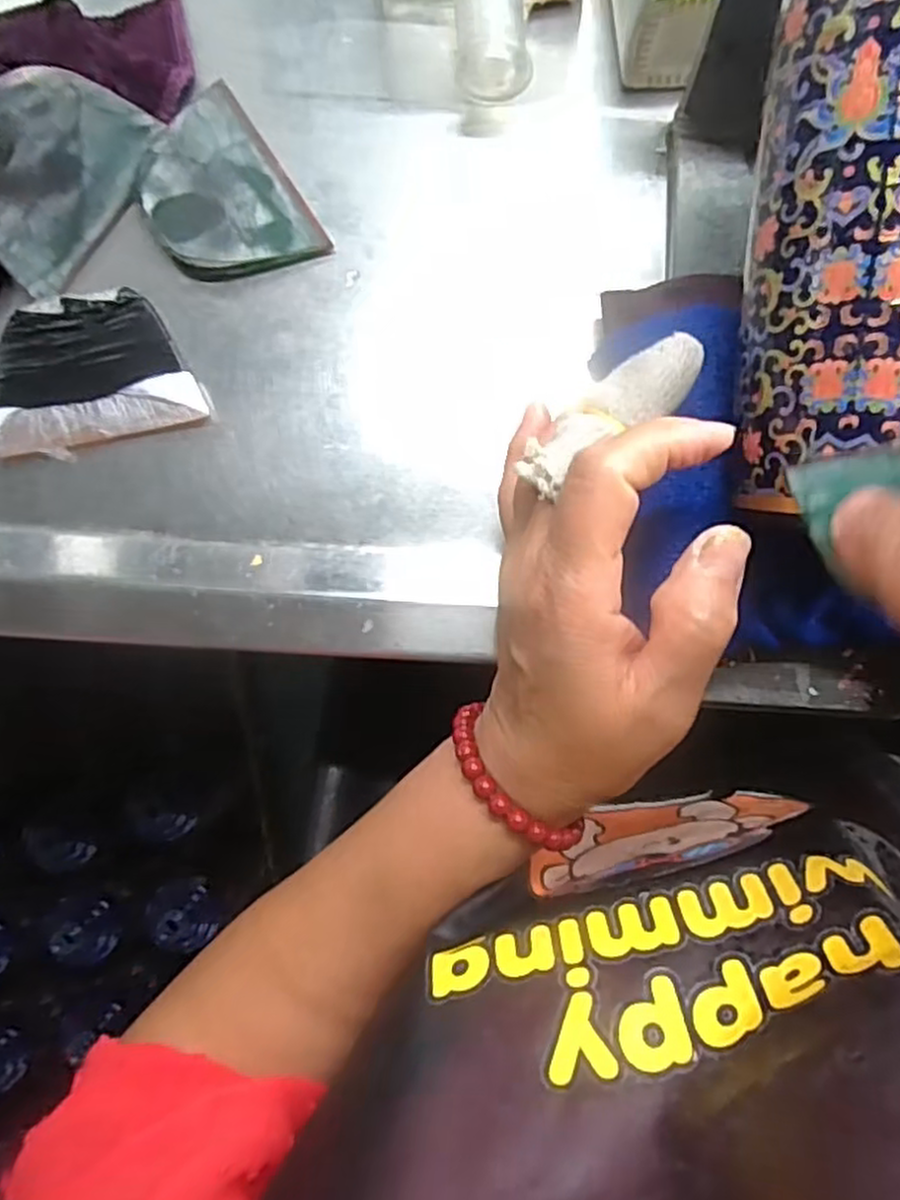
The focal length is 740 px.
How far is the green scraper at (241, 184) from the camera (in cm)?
30.3
